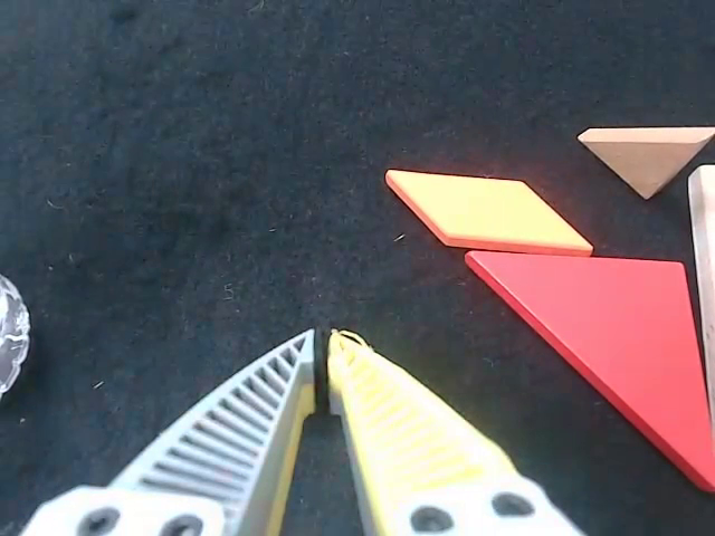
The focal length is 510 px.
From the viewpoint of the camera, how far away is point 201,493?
79mm

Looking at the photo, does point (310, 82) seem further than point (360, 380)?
Yes

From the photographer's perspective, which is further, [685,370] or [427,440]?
[685,370]

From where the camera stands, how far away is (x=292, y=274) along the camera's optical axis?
0.18 meters

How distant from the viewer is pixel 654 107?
0.20 m

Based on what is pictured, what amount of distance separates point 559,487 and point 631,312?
57mm

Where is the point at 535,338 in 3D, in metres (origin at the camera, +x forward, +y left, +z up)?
(0.164, -0.061, -0.025)

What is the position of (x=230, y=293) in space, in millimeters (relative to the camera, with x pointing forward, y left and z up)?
(180, 41, -11)

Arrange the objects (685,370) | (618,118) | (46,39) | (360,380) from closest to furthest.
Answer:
(360,380) → (685,370) → (618,118) → (46,39)

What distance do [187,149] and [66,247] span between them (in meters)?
0.06

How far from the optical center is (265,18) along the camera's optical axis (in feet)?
0.77

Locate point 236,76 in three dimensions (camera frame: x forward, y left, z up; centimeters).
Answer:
(22.1, 4.7, 8.0)

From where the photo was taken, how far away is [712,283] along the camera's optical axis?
0.16m

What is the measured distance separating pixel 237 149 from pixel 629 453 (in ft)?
0.56

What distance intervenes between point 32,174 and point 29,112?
35 millimetres

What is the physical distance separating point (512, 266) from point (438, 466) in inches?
3.79

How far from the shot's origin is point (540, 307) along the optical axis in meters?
0.16

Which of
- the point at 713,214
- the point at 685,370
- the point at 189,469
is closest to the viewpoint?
the point at 189,469

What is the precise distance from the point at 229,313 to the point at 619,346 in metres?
0.12

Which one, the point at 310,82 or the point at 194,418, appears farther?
the point at 310,82

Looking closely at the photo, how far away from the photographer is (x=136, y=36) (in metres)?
0.24

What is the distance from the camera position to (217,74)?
222 mm

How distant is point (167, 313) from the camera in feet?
0.59
